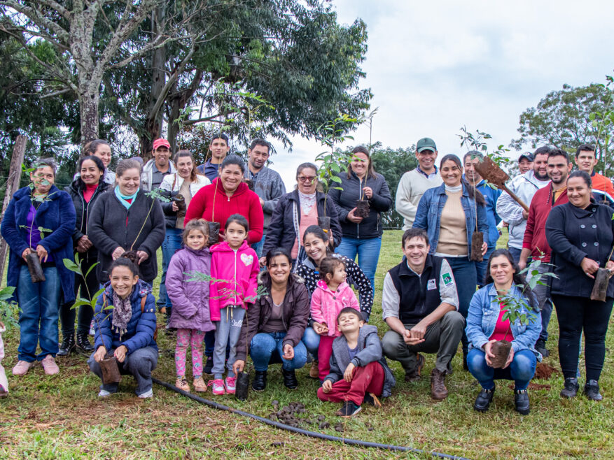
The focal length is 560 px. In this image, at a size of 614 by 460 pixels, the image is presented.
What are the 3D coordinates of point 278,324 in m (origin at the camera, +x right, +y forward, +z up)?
(-0.22, 4.36, -0.74)

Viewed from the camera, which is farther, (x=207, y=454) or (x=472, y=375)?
(x=472, y=375)

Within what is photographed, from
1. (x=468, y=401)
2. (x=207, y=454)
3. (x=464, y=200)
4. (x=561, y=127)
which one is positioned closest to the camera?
(x=207, y=454)

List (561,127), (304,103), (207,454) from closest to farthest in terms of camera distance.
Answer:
(207,454) → (304,103) → (561,127)

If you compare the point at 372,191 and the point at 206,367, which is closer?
the point at 206,367

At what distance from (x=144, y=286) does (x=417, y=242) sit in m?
2.14

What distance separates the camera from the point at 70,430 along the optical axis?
3.23 metres

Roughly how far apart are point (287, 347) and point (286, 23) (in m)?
14.3

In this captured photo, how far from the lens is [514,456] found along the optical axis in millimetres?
3192

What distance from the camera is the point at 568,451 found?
3.29 m

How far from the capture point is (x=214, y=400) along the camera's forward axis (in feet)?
13.1

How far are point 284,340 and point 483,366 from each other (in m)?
1.42

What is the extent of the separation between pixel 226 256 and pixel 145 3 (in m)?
9.69

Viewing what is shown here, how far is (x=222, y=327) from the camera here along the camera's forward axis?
14.2ft

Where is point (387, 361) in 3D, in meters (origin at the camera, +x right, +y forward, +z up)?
(0.75, 5.31, -1.23)

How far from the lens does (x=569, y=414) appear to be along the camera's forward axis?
3.86m

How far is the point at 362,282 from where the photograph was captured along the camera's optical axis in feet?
15.6

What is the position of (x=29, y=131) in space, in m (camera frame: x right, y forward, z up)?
(-9.77, 19.09, 3.49)

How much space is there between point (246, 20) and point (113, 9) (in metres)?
3.70

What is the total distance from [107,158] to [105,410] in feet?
8.62

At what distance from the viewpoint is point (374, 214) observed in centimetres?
566

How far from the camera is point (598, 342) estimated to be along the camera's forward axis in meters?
4.20

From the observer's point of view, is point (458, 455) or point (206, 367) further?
point (206, 367)
